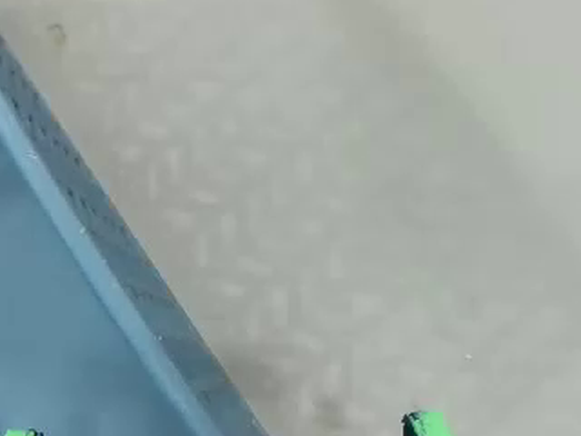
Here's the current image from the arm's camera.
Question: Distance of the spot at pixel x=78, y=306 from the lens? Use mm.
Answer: 250 mm

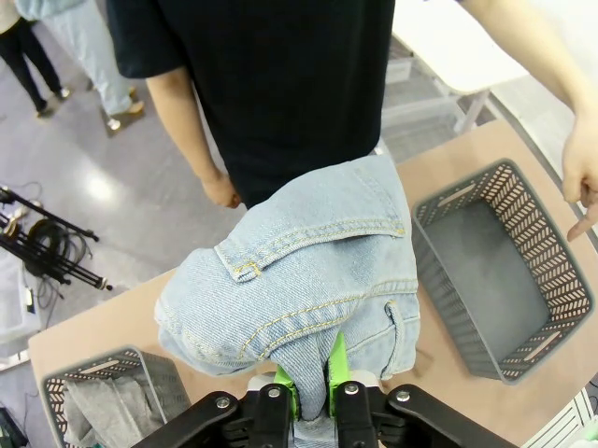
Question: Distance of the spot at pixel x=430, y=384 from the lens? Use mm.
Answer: 479 mm

